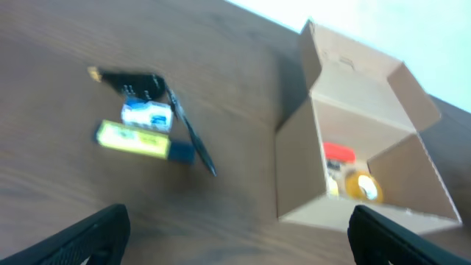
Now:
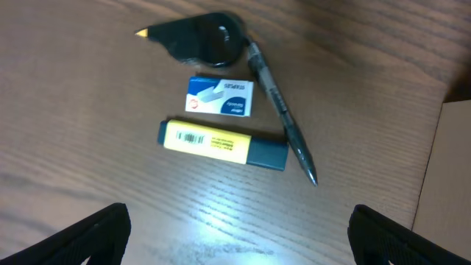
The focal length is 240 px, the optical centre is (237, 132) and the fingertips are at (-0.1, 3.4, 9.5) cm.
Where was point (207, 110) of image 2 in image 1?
[138, 119]
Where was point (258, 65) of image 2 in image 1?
[175, 101]
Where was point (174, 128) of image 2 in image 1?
[111, 127]
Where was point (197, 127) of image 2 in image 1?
[130, 128]
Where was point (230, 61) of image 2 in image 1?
[157, 94]
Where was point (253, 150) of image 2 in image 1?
[171, 149]
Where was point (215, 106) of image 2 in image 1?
[145, 115]
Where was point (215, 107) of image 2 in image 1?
[144, 116]
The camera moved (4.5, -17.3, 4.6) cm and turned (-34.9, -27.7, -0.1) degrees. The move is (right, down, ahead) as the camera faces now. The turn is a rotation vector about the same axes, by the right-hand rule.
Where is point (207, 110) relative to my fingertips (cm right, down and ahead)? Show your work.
Same point in image 1: (138, 119)
Lens distortion: small
Without the rotation = (138, 119) rotated by (34.9, 27.7, 0.1) degrees = (254, -49)
Disparity in y = -49 − 110 = -159 px
Pixels from centre = -49 − 132 = -181 px
Depth = (focal length × move down − pixels from centre × move ahead) ÷ disparity = (240 × (-17.3) − (-181) × 4.6) ÷ (-159) = (-4152 − (-832.6)) ÷ (-159) = -3319.4 ÷ (-159) = 20.9 cm
Right of the camera = (x − centre x) × depth ÷ focal length = (207 − 237) × 20.9 ÷ 240 = -2.6 cm
Down from the camera = (y − centre y) × depth ÷ focal length = (110 − 132) × 20.9 ÷ 240 = -1.9 cm
Offset = (right, down, depth) − fingertips = (-2.6, -1.9, 20.9) − (-0.1, 3.4, 9.5) = (-2.5, -5.3, 11.4) cm
Between the fingers? no
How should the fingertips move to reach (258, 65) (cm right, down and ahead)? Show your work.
Same point in image 1: (175, 101)
Lens distortion: small
Without the rotation = (175, 101) rotated by (34.9, 27.7, 0.1) degrees = (297, -88)
Disparity in y = -88 − 65 = -153 px
Pixels from centre = -88 − 132 = -220 px
Depth = (focal length × move down − pixels from centre × move ahead) ÷ disparity = (240 × (-17.3) − (-220) × 4.6) ÷ (-153) = (-4152 − (-1012)) ÷ (-153) = -3140 ÷ (-153) = 20.5 cm
Right of the camera = (x − centre x) × depth ÷ focal length = (258 − 237) × 20.5 ÷ 240 = 1.8 cm
Down from the camera = (y − centre y) × depth ÷ focal length = (65 − 132) × 20.5 ÷ 240 = -5.7 cm
Offset = (right, down, depth) − fingertips = (1.8, -5.7, 20.5) − (-0.1, 3.4, 9.5) = (1.9, -9.1, 11.0) cm
Between the fingers? no
